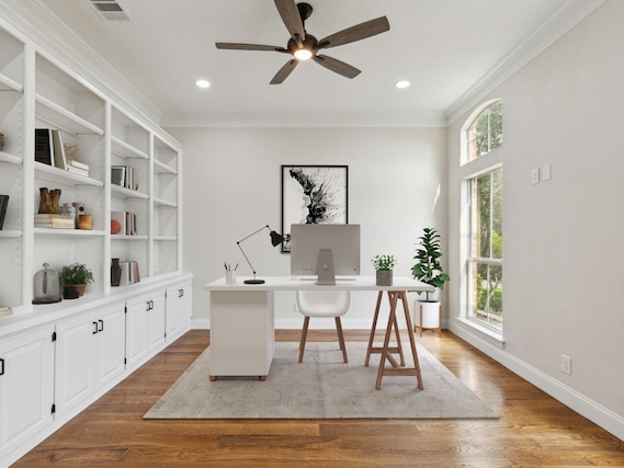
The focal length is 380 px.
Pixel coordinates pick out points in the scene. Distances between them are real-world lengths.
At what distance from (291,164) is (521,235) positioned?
280 cm

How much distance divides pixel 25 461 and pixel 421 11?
3635 millimetres

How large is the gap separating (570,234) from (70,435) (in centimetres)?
345

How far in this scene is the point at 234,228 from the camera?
492 cm

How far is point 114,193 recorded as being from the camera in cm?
350

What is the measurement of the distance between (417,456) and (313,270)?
151cm

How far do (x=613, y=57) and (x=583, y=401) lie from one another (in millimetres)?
2152

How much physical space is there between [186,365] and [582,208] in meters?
3.37

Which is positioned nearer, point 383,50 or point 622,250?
point 622,250

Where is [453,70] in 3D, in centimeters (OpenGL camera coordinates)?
(136, 157, -366)

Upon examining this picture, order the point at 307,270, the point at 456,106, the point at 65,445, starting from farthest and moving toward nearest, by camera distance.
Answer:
the point at 456,106, the point at 307,270, the point at 65,445

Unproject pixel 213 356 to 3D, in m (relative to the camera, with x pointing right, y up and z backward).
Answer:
(-0.79, -0.98, -3.00)

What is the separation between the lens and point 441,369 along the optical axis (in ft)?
11.0

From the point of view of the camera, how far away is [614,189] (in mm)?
2258

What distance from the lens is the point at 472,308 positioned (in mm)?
4473

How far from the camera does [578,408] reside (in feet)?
8.32

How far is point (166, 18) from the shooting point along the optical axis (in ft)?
8.92

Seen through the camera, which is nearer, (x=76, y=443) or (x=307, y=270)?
(x=76, y=443)

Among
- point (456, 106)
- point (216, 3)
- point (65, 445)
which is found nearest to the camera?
point (65, 445)

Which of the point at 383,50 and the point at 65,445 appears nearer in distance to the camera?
the point at 65,445

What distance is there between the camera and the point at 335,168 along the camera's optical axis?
4935 mm

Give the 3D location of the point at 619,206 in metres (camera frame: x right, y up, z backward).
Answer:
(1.78, 0.16, -2.23)

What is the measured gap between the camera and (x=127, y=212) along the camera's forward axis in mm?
3686
